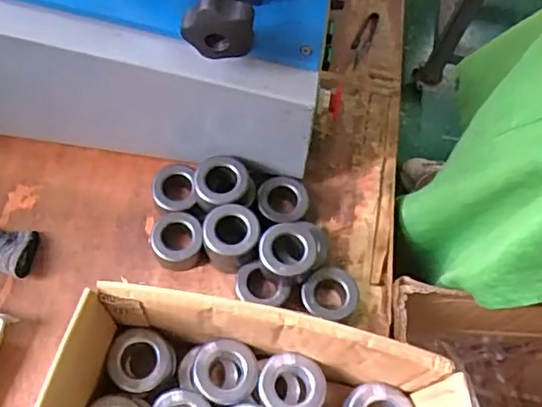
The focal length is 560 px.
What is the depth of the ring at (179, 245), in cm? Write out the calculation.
Endpoints: (175, 212), (175, 270)
Actual span ≈ 6.8 cm
Span in pixels = 270 - 212 = 58 px
Depth = focal length * actual span / span in pixels = 560 * 6.8 / 58 = 65.7 cm
